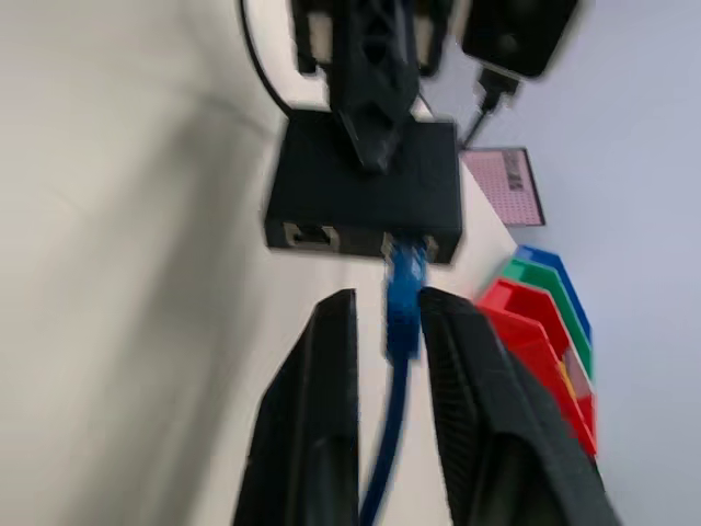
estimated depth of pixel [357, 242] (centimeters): 11.9
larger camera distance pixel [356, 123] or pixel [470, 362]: pixel [356, 123]
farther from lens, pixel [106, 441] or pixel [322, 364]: pixel [106, 441]
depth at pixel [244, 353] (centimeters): 19.4
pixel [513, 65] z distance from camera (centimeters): 15.5
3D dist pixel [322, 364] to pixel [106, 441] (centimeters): 10.5
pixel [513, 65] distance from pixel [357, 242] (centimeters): 9.5
